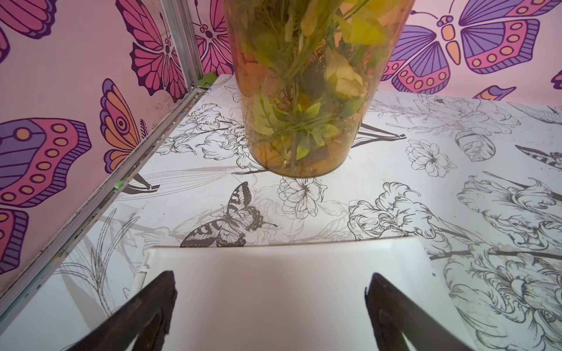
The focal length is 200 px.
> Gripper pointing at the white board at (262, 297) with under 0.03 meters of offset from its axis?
No.
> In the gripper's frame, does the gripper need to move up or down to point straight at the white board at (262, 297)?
Down.
